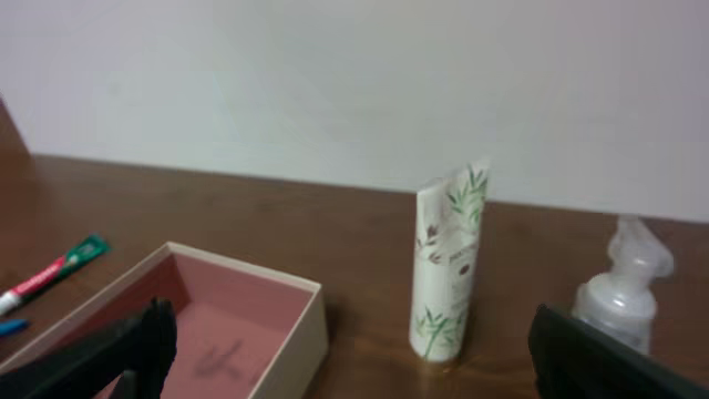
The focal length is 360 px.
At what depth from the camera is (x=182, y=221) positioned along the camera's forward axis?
0.590 m

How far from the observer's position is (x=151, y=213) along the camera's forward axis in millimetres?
615

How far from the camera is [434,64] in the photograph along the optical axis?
527mm

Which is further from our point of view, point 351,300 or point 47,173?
point 47,173

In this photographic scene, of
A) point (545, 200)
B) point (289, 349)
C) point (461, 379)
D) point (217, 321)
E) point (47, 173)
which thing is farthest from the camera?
point (47, 173)

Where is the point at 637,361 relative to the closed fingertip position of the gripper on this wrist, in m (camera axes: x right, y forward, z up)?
(0.052, -0.031, 0.005)

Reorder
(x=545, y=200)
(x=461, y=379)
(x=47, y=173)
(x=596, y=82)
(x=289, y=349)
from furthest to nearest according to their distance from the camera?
(x=47, y=173) → (x=545, y=200) → (x=596, y=82) → (x=461, y=379) → (x=289, y=349)

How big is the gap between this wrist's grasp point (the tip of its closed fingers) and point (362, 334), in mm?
310

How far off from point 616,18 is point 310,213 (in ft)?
1.617

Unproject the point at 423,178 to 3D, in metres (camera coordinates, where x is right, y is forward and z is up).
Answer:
(0.126, 0.625, 0.033)

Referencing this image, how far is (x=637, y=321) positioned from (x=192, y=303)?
429mm

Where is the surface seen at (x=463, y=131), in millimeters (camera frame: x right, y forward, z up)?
(177, 564, 105)

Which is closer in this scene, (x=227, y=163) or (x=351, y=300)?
(x=351, y=300)

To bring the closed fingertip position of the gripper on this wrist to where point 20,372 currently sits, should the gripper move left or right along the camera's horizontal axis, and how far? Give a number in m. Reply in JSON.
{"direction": "left", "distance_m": 0.054}

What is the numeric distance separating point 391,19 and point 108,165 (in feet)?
2.286

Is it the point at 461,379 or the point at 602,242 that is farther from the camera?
the point at 602,242

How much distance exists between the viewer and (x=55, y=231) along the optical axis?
0.579 metres

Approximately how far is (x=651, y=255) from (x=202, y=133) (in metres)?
0.708

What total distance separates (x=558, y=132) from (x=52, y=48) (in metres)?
0.947

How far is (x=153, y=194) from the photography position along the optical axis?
67.5 cm

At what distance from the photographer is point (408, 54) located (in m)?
0.530

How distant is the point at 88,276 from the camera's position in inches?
18.94

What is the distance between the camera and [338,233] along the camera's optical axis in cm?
54.6

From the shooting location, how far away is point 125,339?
75mm

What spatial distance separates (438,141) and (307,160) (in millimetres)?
241

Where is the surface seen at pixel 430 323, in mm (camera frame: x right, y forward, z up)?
(67, 302, -105)

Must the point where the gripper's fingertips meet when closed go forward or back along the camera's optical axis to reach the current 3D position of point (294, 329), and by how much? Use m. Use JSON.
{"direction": "forward", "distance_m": 0.188}
